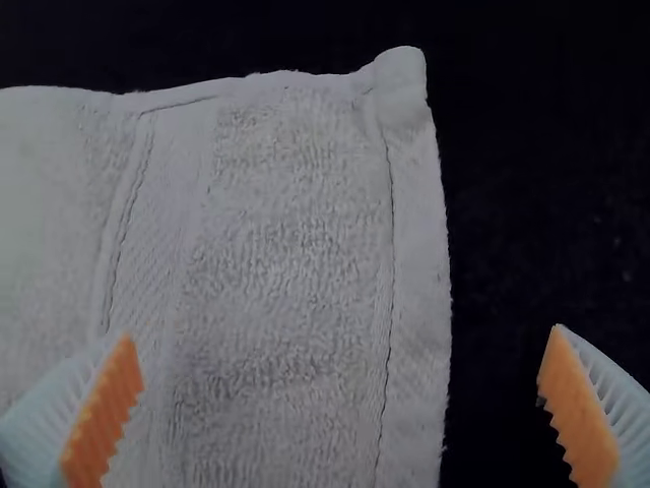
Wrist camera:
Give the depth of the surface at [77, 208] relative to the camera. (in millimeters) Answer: Close to 151 mm.
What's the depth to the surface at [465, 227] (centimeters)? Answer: Somewhere near 12.9 cm.
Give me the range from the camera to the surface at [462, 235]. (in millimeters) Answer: Looks like 128 mm.
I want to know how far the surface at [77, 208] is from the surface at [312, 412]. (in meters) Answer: Just about 0.091 m.
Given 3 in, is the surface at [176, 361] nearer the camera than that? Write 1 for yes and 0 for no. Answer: 0
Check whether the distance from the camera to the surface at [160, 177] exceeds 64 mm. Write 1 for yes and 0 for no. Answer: 1
